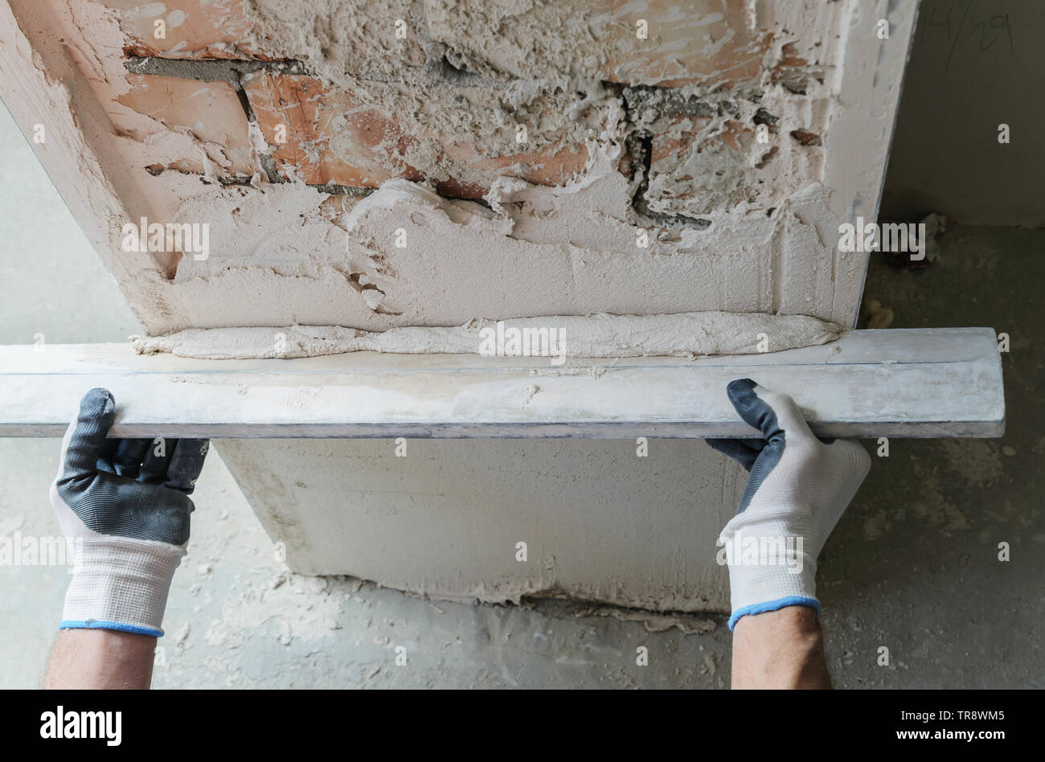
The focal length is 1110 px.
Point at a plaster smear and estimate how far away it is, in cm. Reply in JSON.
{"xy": [535, 333], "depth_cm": 88.8}
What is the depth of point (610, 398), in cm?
83.8
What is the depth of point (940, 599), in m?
1.151
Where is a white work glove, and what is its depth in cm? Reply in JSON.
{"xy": [783, 501], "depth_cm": 83.8}
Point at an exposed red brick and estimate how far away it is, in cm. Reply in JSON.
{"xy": [376, 141], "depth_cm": 81.2}
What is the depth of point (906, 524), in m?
1.201
